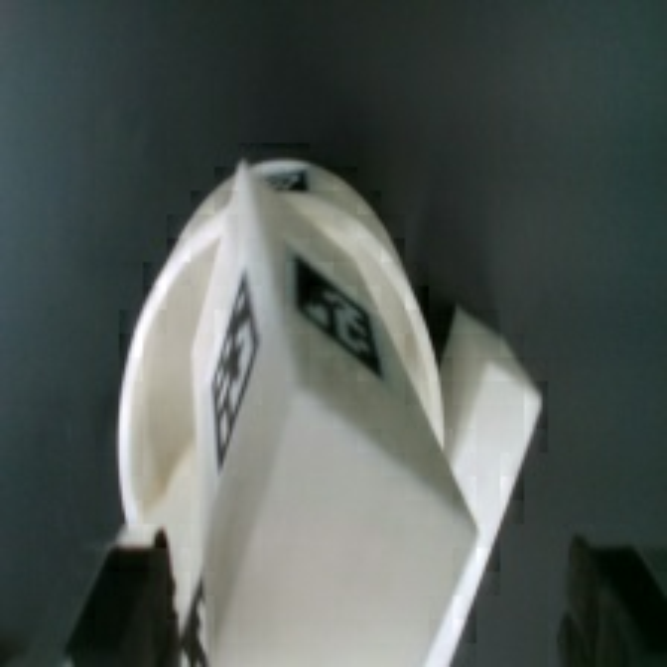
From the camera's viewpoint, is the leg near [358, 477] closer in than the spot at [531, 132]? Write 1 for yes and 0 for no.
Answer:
1
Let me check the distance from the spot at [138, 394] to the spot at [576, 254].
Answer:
6.2 inches
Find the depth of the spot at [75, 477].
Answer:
7.0 inches
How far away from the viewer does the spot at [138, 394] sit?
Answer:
5.7 inches
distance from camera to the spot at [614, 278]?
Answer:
7.1 inches
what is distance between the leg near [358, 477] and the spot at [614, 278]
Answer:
5.8 inches
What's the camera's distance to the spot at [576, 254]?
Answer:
7.0 inches
